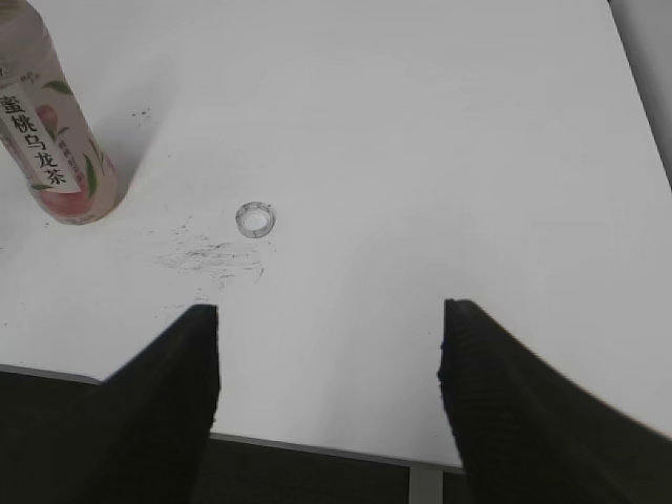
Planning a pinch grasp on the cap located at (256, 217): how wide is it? about 3.4 centimeters
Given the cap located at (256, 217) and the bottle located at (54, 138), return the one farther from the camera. the cap
